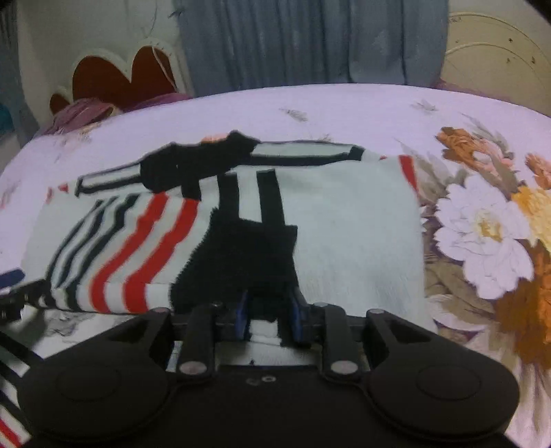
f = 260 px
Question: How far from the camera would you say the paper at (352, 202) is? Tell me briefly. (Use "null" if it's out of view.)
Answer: null

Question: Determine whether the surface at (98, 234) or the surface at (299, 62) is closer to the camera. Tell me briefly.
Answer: The nearer one is the surface at (98, 234).

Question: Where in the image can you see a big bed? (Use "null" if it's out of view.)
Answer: (344, 110)

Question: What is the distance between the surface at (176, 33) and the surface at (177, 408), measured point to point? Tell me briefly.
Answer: Close to 70.6 in.

